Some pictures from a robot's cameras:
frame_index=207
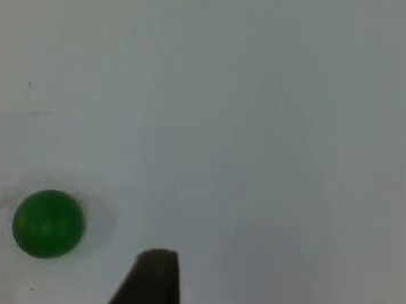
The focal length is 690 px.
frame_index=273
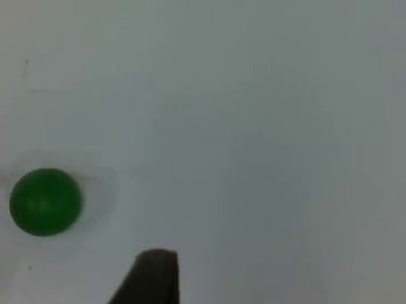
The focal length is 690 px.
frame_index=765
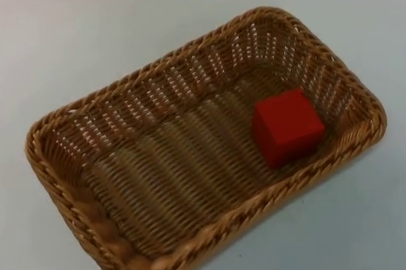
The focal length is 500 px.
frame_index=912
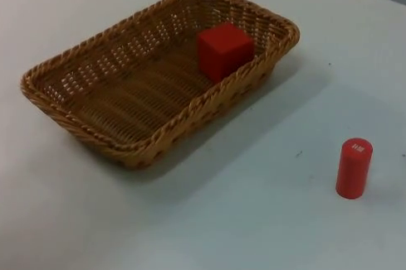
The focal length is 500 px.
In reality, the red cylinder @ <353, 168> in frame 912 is 29 mm wide.
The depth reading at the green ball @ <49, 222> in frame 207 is 433 mm.
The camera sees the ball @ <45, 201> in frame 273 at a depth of 431 mm.
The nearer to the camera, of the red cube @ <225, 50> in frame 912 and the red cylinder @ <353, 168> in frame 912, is the red cylinder.
